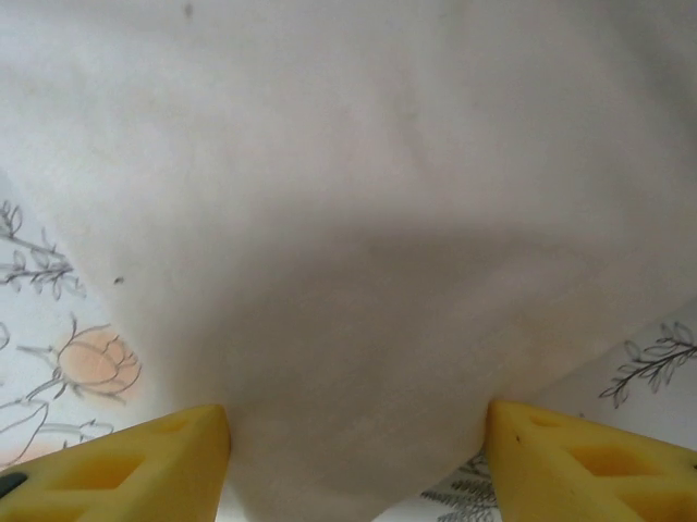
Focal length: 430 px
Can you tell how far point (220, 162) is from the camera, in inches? Looks like 3.5 inches.
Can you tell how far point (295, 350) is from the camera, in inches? Looks like 3.6 inches.
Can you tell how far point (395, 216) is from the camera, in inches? Looks like 3.5 inches.
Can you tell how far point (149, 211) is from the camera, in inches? Looks like 3.5 inches.
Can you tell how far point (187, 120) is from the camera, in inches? Looks like 3.4 inches.
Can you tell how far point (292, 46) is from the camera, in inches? Looks like 3.3 inches.
